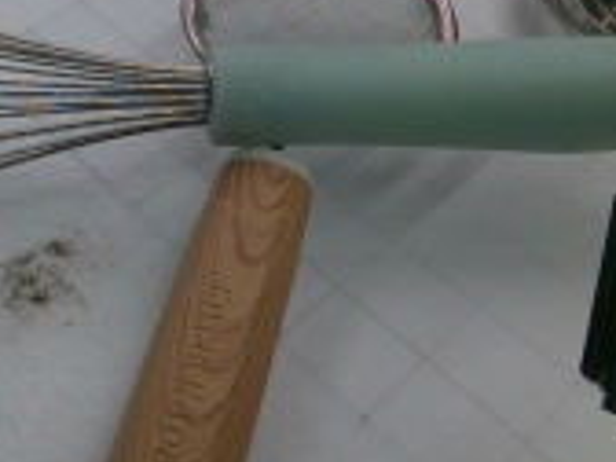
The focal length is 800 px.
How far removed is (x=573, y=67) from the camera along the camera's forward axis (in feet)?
0.58

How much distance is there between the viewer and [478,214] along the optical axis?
20.5cm

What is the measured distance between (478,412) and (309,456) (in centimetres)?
3.6

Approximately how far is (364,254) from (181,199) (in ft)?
0.15

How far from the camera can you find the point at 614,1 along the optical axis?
24.6cm

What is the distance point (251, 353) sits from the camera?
14.9cm

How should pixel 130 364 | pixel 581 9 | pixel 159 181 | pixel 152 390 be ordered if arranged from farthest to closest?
pixel 581 9 → pixel 159 181 → pixel 130 364 → pixel 152 390

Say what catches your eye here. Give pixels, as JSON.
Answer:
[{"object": "whisk", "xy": [122, 86]}]

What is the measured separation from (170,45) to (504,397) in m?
0.13

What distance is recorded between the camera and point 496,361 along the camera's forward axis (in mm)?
181

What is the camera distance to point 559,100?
0.573 ft

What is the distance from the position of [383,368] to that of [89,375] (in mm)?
61

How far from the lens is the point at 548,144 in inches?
7.08

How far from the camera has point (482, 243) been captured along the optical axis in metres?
0.20

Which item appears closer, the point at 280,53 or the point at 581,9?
the point at 280,53

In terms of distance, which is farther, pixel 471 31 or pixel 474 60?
pixel 471 31

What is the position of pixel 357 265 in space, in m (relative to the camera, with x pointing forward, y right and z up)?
(0.190, 0.010, -0.008)

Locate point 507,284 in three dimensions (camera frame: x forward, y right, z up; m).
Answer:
(0.193, 0.043, -0.011)
